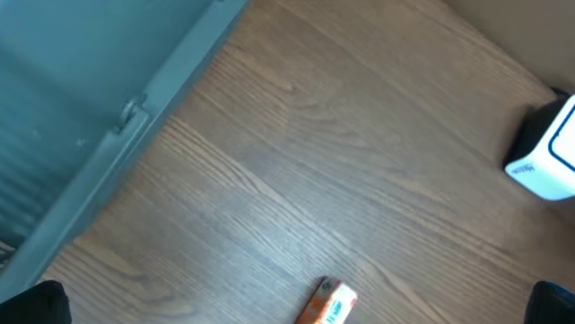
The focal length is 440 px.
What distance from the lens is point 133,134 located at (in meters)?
0.23

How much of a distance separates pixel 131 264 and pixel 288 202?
0.619 ft

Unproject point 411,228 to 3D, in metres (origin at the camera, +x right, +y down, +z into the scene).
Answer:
(0.159, 0.085, 0.559)

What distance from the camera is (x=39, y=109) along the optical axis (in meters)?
0.47

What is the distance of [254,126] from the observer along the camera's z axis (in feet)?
1.75

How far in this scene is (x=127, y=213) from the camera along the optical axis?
0.48 meters

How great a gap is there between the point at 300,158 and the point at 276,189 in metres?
0.05

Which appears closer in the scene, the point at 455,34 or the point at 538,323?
the point at 538,323

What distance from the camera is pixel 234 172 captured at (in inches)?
20.39

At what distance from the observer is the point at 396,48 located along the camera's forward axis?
60.2 centimetres

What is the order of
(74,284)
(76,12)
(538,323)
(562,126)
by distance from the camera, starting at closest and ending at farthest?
1. (538,323)
2. (74,284)
3. (76,12)
4. (562,126)

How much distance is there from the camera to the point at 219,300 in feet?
1.60

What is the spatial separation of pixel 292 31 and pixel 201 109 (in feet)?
0.53

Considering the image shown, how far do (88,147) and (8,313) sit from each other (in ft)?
1.41

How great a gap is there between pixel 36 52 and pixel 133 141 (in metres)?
0.33

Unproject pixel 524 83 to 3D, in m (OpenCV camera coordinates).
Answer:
(0.356, -0.118, 0.644)

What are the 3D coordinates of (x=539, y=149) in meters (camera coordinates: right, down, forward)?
(0.324, -0.017, 0.553)

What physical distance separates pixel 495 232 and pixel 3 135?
1.999 ft

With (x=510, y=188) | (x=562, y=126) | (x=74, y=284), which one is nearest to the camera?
(x=74, y=284)

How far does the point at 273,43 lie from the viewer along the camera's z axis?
56.0 cm

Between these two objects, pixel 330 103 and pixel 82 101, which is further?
pixel 330 103

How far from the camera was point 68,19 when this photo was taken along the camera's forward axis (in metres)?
0.49

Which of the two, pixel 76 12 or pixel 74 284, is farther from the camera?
pixel 76 12
